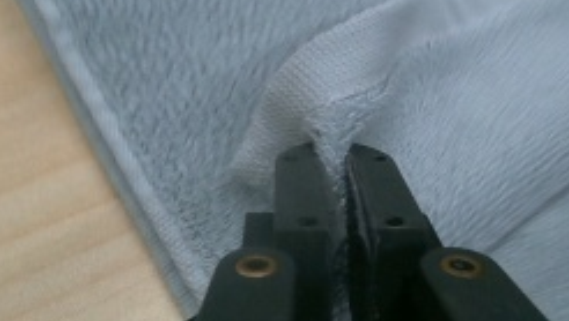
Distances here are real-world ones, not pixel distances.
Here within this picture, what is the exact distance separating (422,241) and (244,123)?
7.4 cm

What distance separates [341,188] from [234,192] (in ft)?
0.10

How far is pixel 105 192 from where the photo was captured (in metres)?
0.12

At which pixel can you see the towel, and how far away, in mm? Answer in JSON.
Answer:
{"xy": [512, 109], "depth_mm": 163}

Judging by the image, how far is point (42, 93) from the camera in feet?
0.46

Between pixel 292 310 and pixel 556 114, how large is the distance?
0.451ft

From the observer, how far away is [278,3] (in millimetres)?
167

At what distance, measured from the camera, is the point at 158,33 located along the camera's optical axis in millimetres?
150

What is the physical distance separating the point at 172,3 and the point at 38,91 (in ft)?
0.16

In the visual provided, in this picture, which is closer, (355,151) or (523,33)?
(355,151)

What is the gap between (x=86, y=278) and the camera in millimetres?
120

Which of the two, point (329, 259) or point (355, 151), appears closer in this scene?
point (329, 259)

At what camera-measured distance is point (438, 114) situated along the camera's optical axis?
15.7 cm

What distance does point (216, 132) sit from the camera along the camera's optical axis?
13.6 centimetres

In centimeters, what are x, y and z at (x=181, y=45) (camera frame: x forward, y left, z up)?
(15.0, 3.1, 3.5)

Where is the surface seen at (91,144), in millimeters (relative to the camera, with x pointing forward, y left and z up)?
(126, 49, 4)

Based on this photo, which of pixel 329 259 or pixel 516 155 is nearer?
pixel 329 259

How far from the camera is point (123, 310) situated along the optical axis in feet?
0.39
